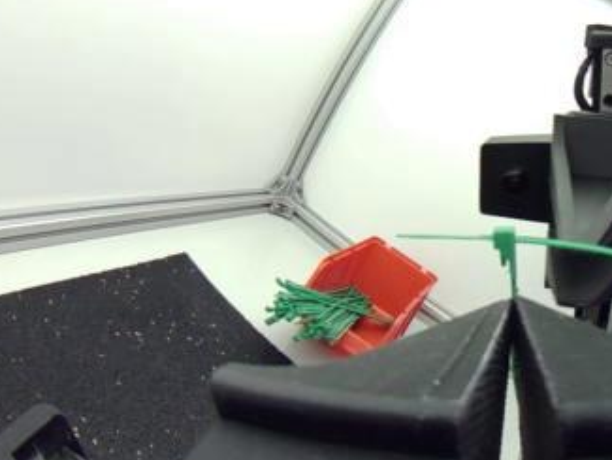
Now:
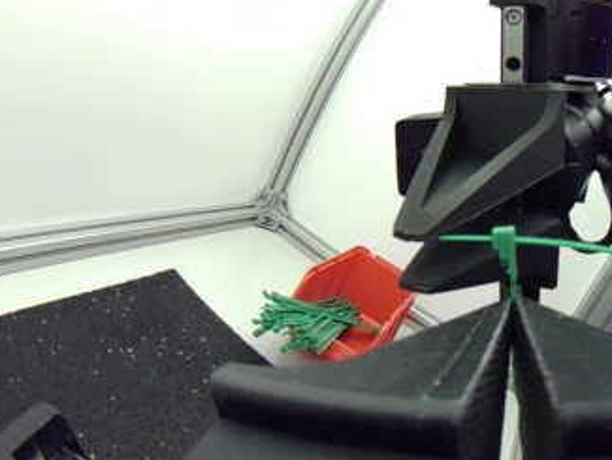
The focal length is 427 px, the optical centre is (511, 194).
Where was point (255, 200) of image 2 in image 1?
[269, 187]
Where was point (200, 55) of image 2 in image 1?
[221, 38]
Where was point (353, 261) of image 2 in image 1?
[367, 251]
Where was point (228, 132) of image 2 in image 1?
[246, 117]
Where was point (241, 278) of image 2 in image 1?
[254, 264]
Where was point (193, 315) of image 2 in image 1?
[203, 300]
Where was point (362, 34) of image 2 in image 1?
[385, 24]
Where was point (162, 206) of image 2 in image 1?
[176, 189]
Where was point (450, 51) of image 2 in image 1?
[474, 45]
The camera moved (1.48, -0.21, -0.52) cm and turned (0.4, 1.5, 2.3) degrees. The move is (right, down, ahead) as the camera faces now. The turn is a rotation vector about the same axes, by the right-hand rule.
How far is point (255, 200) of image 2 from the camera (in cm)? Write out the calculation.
Same point in image 1: (269, 187)
Lens distortion: too large to triangulate
Depth by eye ≈ 82.8 cm
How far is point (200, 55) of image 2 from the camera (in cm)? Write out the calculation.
Same point in image 1: (221, 38)
Lens distortion: too large to triangulate
Depth by eye ≈ 50.4 cm
